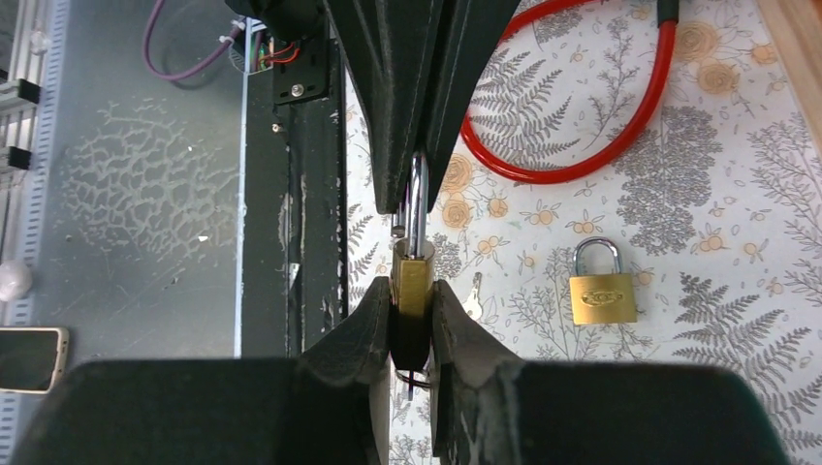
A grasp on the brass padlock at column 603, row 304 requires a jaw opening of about 1.8 inches.
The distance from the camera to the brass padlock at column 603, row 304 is 13.2 inches.
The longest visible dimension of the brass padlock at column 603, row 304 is 2.8 inches.
